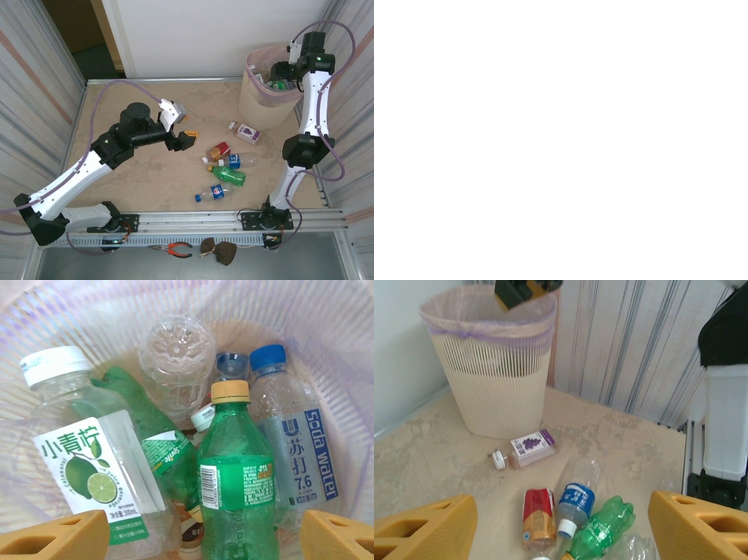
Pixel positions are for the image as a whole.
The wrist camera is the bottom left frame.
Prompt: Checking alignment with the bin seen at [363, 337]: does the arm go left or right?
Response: right

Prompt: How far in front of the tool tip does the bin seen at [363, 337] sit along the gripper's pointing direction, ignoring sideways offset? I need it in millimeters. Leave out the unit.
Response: 94

